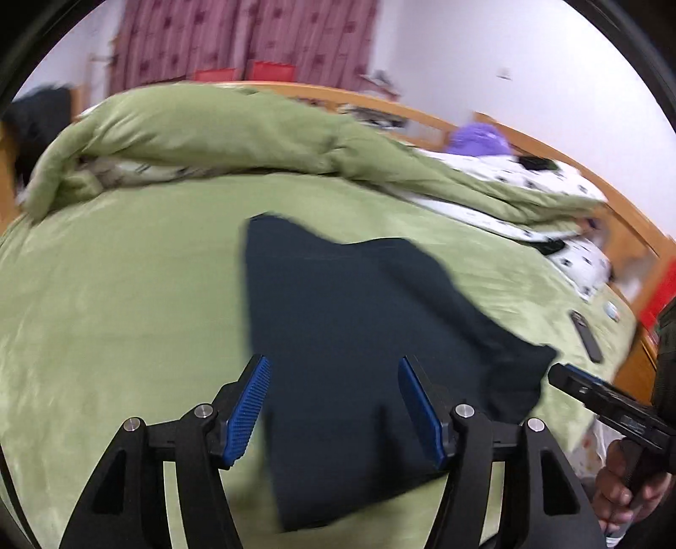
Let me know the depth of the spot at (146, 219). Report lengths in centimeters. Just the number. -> 38.1
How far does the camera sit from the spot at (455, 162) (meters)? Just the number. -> 0.741
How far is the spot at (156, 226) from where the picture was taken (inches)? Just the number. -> 14.4
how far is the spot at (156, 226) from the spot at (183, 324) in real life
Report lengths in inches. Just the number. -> 9.6
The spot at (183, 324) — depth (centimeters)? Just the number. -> 24.7
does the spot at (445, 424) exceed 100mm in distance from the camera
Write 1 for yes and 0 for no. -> 0
